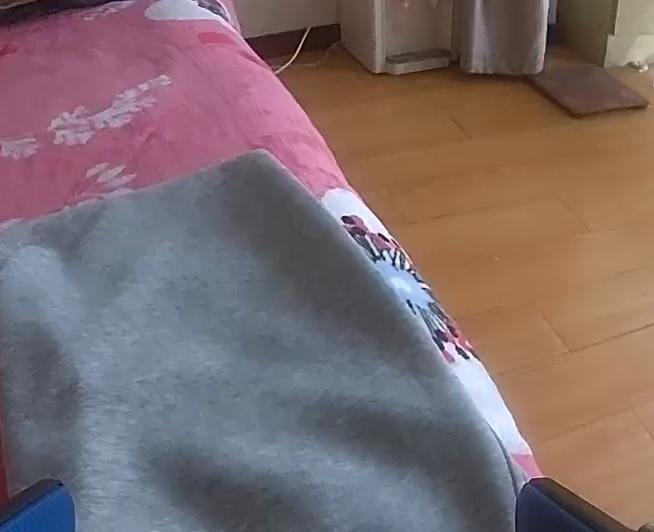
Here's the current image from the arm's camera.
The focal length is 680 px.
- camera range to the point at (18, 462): 27.4 cm.
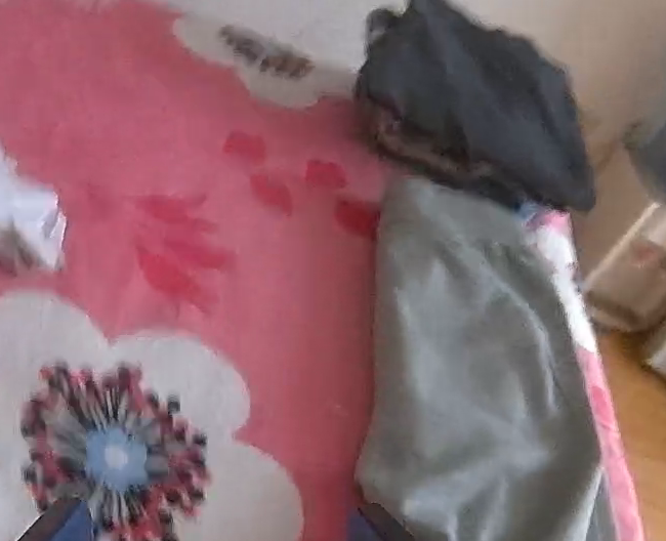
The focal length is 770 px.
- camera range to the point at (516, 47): 88.8 cm.
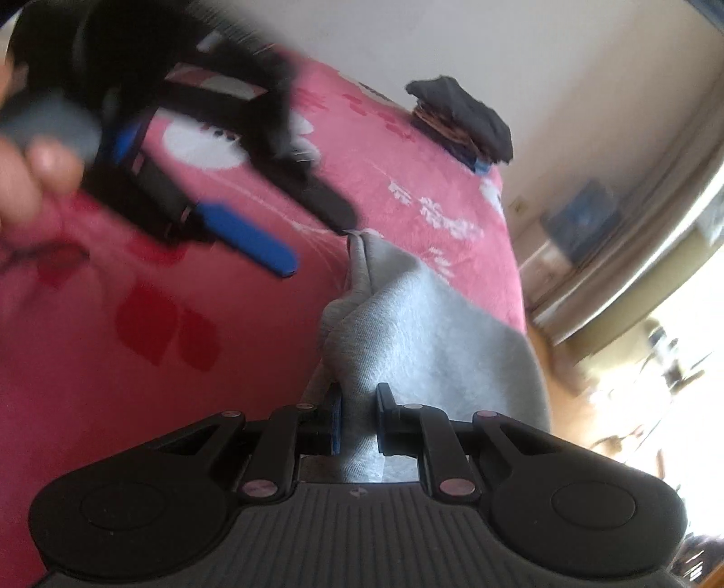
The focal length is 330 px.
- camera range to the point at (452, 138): 71.1 cm.
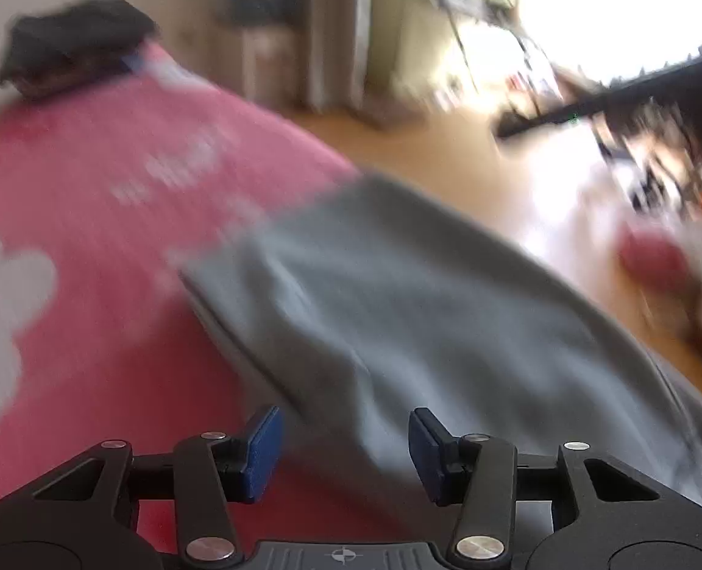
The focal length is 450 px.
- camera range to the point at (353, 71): 163.8 cm.
